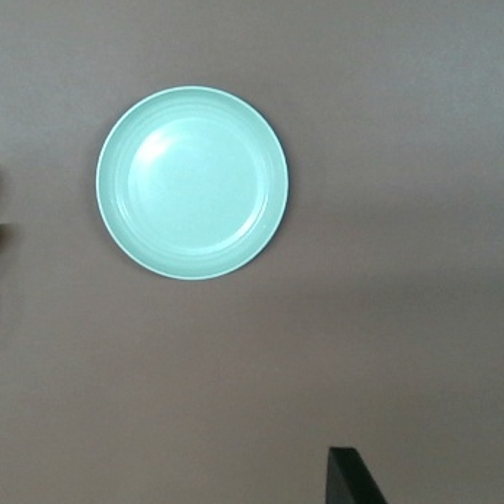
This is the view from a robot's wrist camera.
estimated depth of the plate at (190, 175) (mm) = 604
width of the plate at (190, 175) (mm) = 198
